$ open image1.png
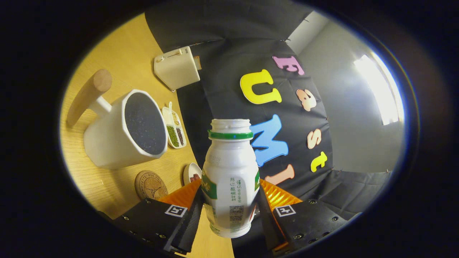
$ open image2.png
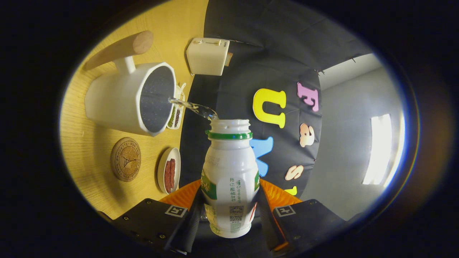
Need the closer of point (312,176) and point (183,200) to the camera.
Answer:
Point (183,200) is closer.
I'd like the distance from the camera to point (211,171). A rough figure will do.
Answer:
It's about 10 cm away.
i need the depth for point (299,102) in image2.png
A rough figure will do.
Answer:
Somewhere near 97 cm.
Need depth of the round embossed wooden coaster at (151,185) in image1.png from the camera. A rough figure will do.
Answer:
It's about 15 cm away.
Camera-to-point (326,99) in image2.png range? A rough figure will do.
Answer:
Close to 145 cm.
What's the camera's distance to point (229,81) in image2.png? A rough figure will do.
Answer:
I'd say 79 cm.
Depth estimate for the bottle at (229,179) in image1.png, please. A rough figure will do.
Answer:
9 cm from the camera.
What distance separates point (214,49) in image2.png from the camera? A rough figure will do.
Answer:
Looks like 31 cm.
